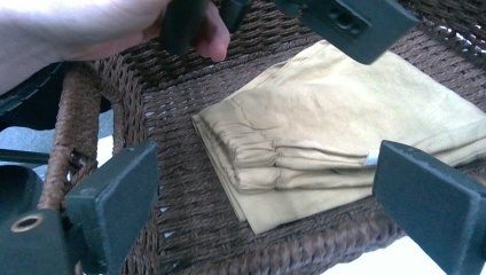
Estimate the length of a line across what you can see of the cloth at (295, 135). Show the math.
Real span ≈ 22.0 cm
Opposite edges: (213, 164), (442, 85)
Span in pixels = √((442 − 213)² + (164 − 85)²) = 242 px
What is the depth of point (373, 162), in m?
0.181
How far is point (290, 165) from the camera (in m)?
0.197
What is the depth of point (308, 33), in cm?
32.5
